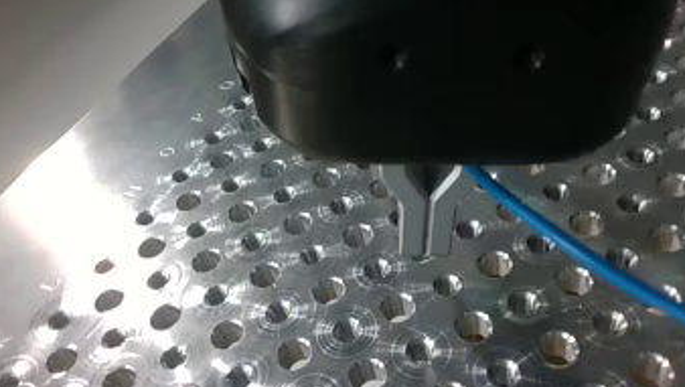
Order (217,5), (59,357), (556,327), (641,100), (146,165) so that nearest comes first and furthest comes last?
(556,327) < (59,357) < (641,100) < (146,165) < (217,5)

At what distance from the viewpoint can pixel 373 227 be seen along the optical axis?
17.8 centimetres

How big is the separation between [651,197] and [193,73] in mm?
180

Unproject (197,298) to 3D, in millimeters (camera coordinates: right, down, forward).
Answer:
(-40, 29, 173)

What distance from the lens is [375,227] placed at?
178mm

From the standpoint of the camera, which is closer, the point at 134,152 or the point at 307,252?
the point at 307,252

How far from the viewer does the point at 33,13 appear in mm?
1817

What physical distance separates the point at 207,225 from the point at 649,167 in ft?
0.435

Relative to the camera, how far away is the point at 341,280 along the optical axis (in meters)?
0.167

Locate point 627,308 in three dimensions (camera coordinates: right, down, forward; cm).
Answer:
(6.8, 2.8, 14.3)

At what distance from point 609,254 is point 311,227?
0.083m

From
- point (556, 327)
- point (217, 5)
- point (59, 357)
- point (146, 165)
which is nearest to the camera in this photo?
point (556, 327)

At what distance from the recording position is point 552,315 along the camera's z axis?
0.146 m

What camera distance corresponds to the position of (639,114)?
191mm

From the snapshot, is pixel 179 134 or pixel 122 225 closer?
pixel 122 225

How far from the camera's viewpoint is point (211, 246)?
0.186 m

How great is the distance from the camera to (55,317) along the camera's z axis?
17.8cm

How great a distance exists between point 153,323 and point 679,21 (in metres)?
0.206

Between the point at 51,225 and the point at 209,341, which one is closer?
the point at 209,341

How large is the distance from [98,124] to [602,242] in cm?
18.8

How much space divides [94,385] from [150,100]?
0.125 metres

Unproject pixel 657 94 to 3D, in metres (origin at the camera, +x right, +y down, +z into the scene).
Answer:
(0.101, -0.032, 0.194)

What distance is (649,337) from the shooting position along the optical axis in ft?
0.449
